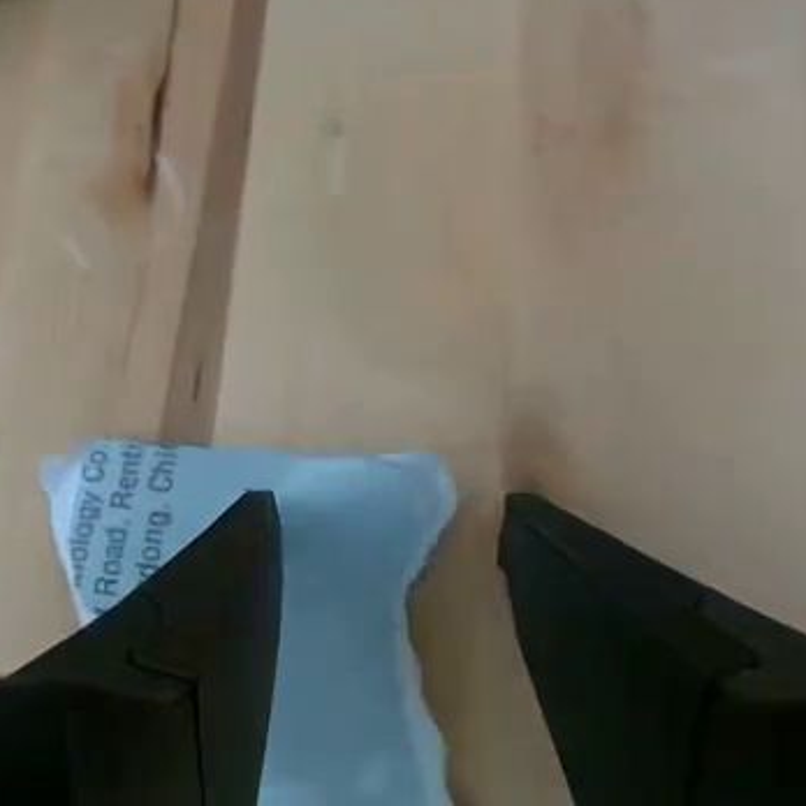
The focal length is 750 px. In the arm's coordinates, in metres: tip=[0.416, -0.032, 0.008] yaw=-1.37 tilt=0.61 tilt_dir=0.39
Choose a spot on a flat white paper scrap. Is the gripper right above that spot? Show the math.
Flat white paper scrap: pixel (332, 580)
Going straight down, the gripper lands at: (403, 529)
Offset right in the image ≈ -0.011 m
Offset up in the image ≈ -0.007 m
Image right, in the arm's axes = (cos(yaw), sin(yaw)) = (cos(-1.37), sin(-1.37)) = (0.199, -0.980)
Image up, in the arm's axes = (-sin(yaw), cos(yaw)) = (0.980, 0.199)
Move = offset right × image right + offset up × image up = -0.011 × (0.199, -0.980) + (-0.007) × (0.980, 0.199) = (-0.009, 0.009) m
Goal = tip + move = (0.416, -0.032) + (-0.009, 0.009) = (0.407, -0.023) m
Distance to move = √((-0.009)² + 0.009²) = 0.013 m
Lined up (within 0.02 m)? 0.013 < 0.02, so yes
